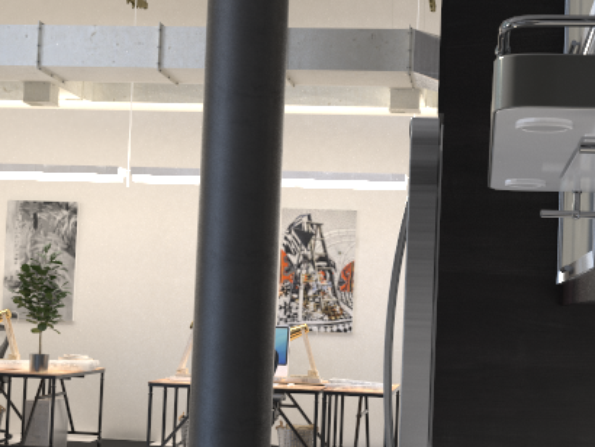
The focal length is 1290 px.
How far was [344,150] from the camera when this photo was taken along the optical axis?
1255 centimetres

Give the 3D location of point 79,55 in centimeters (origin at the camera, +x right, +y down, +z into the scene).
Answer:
(-155, -119, 918)

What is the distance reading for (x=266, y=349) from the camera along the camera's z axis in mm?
8092

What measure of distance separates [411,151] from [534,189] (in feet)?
3.28

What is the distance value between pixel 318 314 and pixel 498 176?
10.8m

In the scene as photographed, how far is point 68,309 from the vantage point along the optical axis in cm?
1277

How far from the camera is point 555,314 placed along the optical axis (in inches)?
107

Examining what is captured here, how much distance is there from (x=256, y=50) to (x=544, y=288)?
5.58m

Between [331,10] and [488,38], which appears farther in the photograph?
[331,10]

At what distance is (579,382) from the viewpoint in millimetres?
2708

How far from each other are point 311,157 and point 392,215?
3.22ft

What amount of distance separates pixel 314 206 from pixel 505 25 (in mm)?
11409

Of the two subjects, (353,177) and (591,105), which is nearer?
(591,105)

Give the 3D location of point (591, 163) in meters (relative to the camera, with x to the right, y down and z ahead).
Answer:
(0.33, -0.07, 1.45)

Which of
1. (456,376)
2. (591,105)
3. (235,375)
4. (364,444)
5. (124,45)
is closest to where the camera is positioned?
(591,105)

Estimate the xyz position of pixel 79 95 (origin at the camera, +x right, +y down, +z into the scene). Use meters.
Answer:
(-1.88, -1.11, 11.16)

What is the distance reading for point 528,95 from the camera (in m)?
1.12

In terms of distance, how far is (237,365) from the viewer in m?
7.97

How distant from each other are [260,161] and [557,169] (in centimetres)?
657

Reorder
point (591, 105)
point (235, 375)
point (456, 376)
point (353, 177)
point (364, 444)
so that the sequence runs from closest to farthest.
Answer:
point (591, 105)
point (456, 376)
point (235, 375)
point (353, 177)
point (364, 444)

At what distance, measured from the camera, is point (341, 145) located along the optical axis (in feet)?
41.2

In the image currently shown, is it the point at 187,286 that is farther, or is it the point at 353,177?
the point at 187,286

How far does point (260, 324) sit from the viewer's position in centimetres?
805
